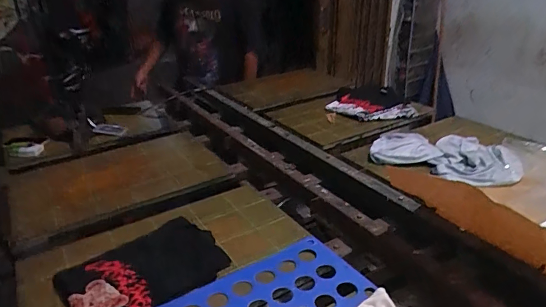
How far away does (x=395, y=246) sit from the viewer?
34.66 inches

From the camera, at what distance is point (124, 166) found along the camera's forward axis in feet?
4.33

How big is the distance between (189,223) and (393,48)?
7.114 ft

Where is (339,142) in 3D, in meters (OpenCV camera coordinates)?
(0.231, -0.038, 1.418)

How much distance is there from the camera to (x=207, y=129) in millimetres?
1644

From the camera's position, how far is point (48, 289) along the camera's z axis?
2.643ft

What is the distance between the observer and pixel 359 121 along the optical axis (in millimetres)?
1528

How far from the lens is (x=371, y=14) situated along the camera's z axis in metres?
2.54

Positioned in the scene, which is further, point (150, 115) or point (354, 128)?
point (150, 115)

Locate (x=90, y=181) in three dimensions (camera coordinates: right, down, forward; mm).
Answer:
(-545, 85, 1230)

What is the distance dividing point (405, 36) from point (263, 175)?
1.96 meters

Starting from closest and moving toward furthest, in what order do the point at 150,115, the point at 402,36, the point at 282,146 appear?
the point at 282,146
the point at 150,115
the point at 402,36

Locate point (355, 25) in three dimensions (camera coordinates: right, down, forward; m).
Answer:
(0.509, -0.795, 2.554)

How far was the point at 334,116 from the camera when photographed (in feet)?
5.07

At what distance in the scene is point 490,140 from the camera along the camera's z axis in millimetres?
1238

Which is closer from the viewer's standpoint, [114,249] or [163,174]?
[114,249]

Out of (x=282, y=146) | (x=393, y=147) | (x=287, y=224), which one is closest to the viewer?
(x=287, y=224)

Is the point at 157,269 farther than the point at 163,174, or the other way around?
the point at 163,174

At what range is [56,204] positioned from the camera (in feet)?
3.60

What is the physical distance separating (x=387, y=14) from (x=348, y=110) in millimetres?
1313

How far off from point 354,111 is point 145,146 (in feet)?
2.50

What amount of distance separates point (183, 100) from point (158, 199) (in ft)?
2.30

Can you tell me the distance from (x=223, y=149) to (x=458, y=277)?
0.82m
